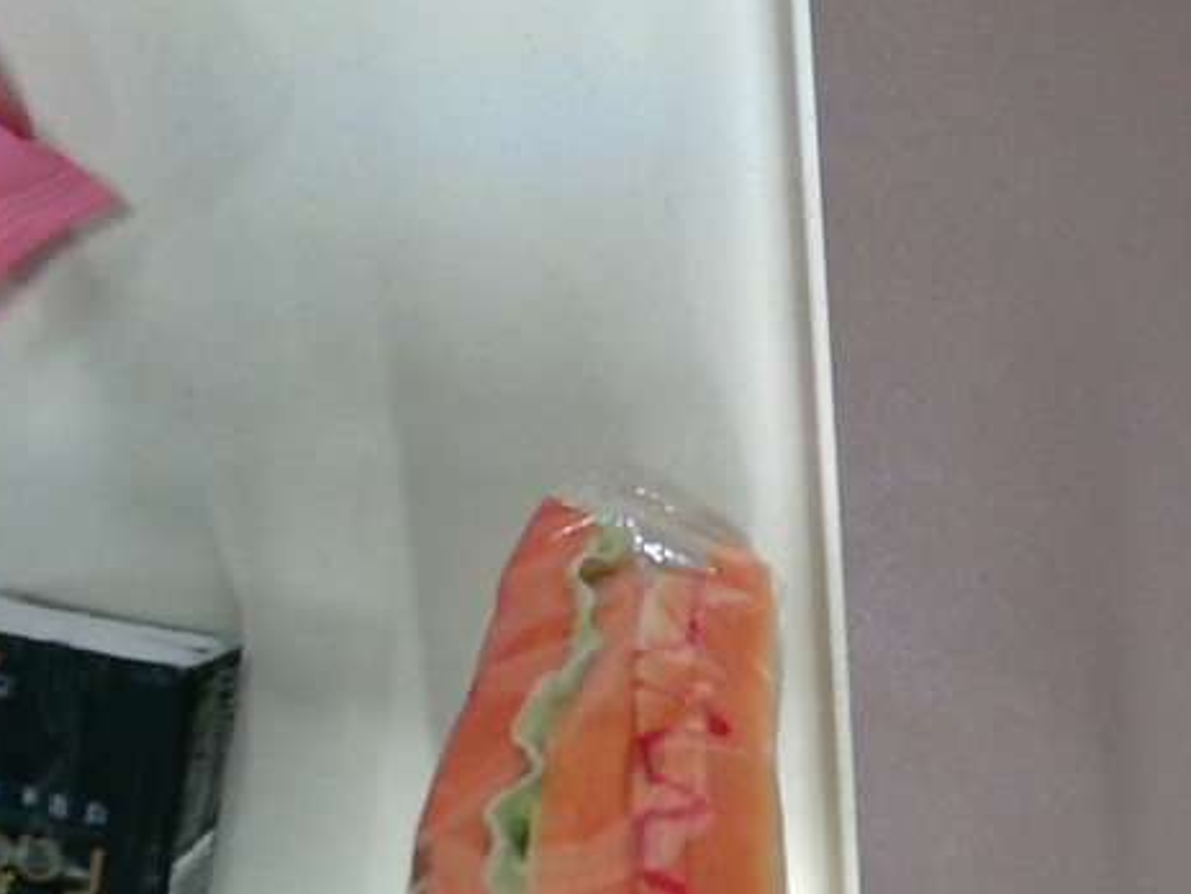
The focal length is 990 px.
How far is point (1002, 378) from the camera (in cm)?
20.2
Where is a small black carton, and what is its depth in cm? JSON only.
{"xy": [52, 813], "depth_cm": 18.1}
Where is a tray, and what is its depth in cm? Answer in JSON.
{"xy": [488, 260], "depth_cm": 19.7}
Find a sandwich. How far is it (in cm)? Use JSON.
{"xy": [604, 838], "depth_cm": 11.2}
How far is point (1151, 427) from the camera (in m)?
0.204
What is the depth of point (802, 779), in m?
0.210
